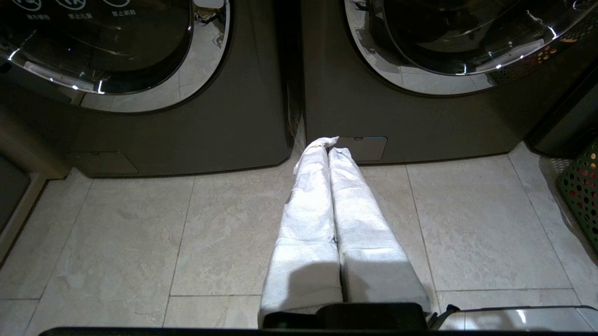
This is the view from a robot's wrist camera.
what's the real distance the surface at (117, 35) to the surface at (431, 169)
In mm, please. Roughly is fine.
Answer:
901 millimetres
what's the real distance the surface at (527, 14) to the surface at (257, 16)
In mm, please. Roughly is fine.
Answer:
542 millimetres
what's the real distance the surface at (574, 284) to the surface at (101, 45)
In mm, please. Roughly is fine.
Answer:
1218 millimetres
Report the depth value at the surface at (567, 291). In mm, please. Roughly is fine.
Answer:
739 millimetres
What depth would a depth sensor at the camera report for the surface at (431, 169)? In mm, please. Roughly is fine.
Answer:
963 millimetres
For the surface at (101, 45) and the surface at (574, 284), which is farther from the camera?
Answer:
the surface at (574, 284)
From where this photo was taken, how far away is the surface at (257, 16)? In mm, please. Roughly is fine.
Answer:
591 millimetres
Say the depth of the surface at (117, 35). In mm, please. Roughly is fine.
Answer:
594 millimetres
